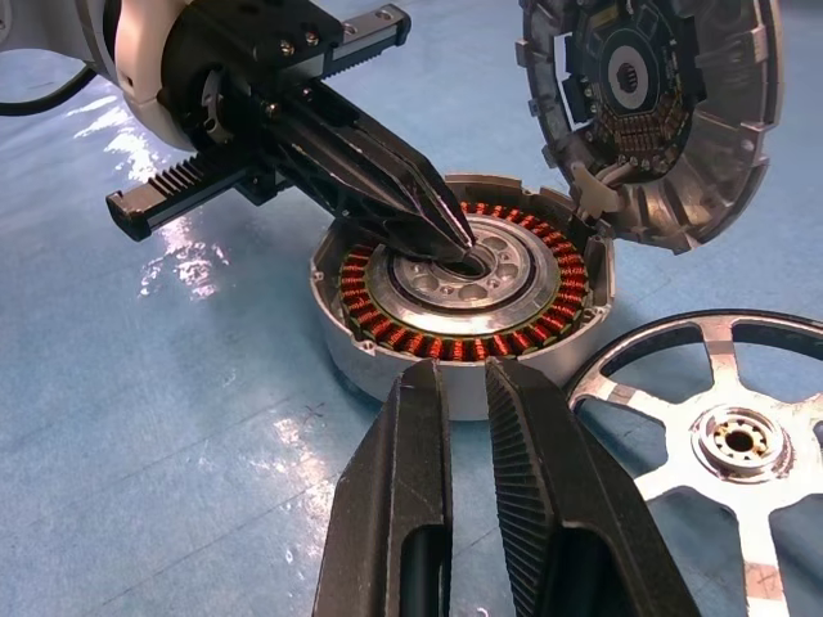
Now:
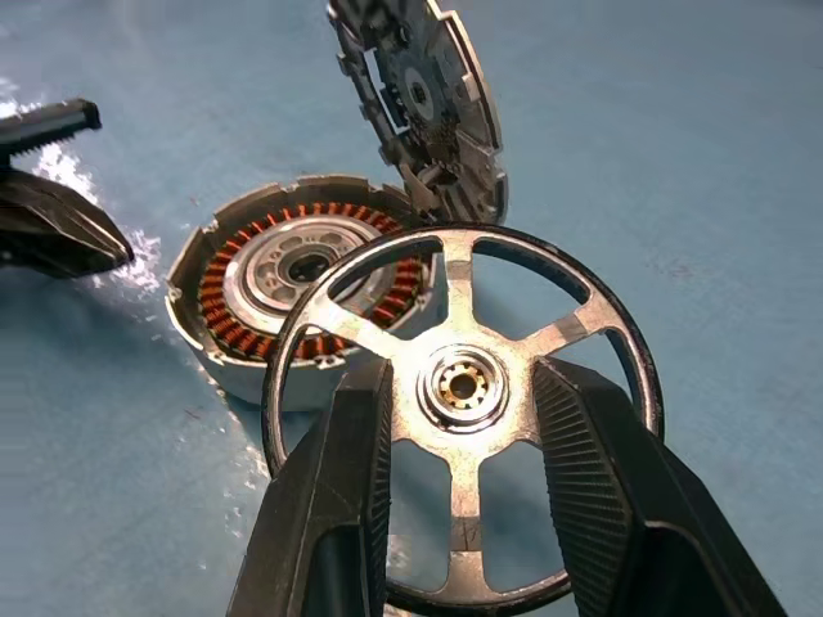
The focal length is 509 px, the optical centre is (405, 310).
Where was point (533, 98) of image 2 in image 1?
hidden
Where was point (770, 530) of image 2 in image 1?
out of view
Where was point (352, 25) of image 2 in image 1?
[552, 4]
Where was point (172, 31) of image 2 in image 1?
hidden
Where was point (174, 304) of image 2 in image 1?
[317, 285]
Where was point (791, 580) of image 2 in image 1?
out of view
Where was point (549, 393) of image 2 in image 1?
on the gripper
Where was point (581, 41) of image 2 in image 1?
hidden
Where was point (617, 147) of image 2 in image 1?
[776, 180]
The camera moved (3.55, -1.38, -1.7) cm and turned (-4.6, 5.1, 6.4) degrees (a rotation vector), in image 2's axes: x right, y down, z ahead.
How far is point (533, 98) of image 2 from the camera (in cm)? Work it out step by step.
Same point in image 1: hidden, so can't triangulate
Depth: about 30.8 cm
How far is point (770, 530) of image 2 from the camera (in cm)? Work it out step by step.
Same point in image 1: out of view, so can't triangulate
Depth: about 14.3 cm
